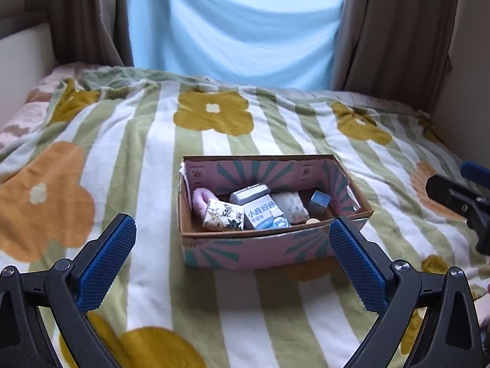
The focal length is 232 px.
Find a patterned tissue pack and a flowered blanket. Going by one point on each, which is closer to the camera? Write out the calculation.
Patterned tissue pack: at (224, 214), depth ≈ 36.0 cm
Flowered blanket: at (143, 162), depth ≈ 48.1 cm
Compare the depths: 36.0 < 48.1
Closer: patterned tissue pack
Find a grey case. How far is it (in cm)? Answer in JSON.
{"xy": [250, 193], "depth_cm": 42.8}
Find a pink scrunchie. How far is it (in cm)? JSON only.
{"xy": [198, 198], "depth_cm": 40.3}
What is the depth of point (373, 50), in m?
0.913
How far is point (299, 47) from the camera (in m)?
1.082
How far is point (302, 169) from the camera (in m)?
0.468
